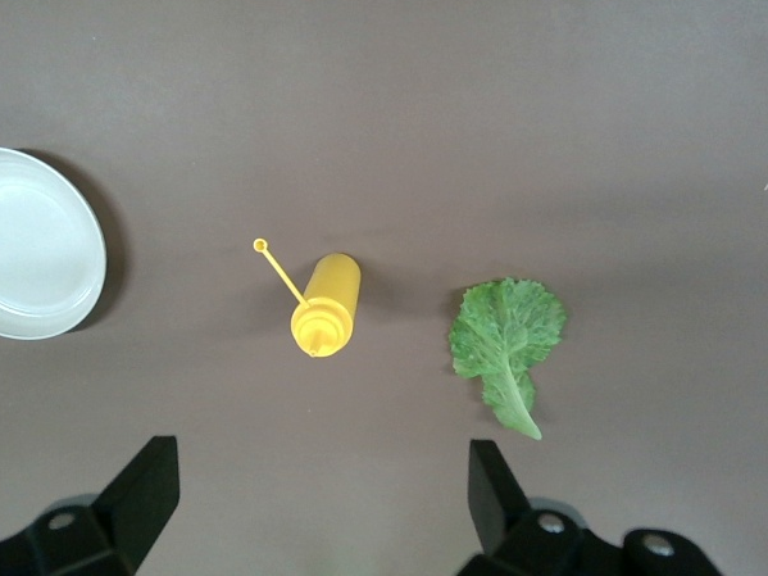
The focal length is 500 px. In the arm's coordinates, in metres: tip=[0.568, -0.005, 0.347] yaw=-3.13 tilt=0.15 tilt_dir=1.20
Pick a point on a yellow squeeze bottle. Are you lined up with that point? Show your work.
Yellow squeeze bottle: at (322, 325)
Going straight down, the gripper lands at: (365, 244)
Gap right in the image: about -0.026 m
Gap up in the image: about -0.031 m
Image right, in the arm's axes = (cos(yaw), sin(yaw)) = (cos(-3.13), sin(-3.13)) = (-1.000, -0.012)
Image up, in the arm's axes = (-sin(yaw), cos(yaw)) = (0.012, -1.000)
Move = gap right * image right + gap up * image up = -0.026 * (-1.000, -0.012) + (-0.031) * (0.012, -1.000) = (0.026, 0.031) m
New position = tip + move = (0.568, -0.005) + (0.026, 0.031) = (0.594, 0.026) m
Distance to move = sqrt(0.026^2 + 0.031^2) = 0.040 m
Lined up (within 0.02 m)? 0.040 >= 0.02, so no
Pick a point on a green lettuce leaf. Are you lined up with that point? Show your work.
Green lettuce leaf: at (507, 326)
Going straight down, the gripper lands at: (365, 244)
Gap right in the image: about 0.141 m
Gap up in the image: about -0.081 m
Image right, in the arm's axes = (cos(yaw), sin(yaw)) = (cos(-3.13), sin(-3.13)) = (-1.000, -0.012)
Image up, in the arm's axes = (-sin(yaw), cos(yaw)) = (0.012, -1.000)
Move = gap right * image right + gap up * image up = 0.141 * (-1.000, -0.012) + (-0.081) * (0.012, -1.000) = (-0.142, 0.079) m
New position = tip + move = (0.568, -0.005) + (-0.142, 0.079) = (0.426, 0.074) m
Distance to move = sqrt((-0.142)^2 + 0.079^2) = 0.162 m
Lined up (within 0.02 m)? 0.162 >= 0.02, so no
